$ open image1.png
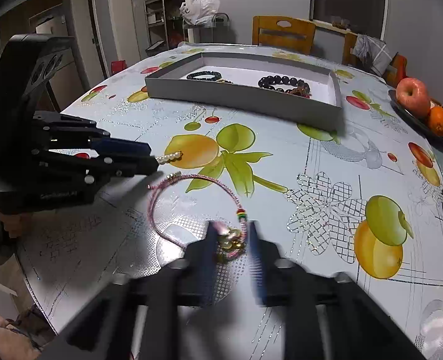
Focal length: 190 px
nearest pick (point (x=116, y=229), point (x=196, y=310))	point (x=196, y=310)
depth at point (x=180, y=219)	5.5 inches
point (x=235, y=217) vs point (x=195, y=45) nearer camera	point (x=235, y=217)
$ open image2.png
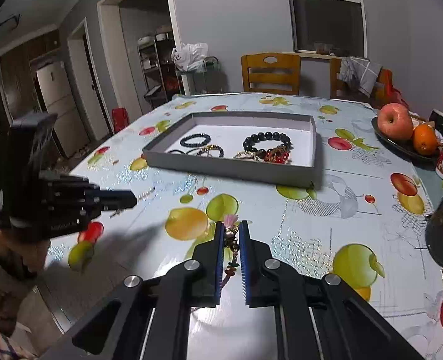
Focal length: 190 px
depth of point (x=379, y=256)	5.7 inches
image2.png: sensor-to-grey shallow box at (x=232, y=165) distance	10.7 inches
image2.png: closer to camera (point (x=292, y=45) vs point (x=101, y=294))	point (x=101, y=294)
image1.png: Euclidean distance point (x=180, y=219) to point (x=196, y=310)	2.7 inches
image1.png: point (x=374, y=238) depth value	4.5 inches
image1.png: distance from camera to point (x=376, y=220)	4.9 inches
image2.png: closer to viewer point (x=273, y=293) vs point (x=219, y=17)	point (x=273, y=293)
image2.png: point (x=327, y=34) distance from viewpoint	35.7 inches
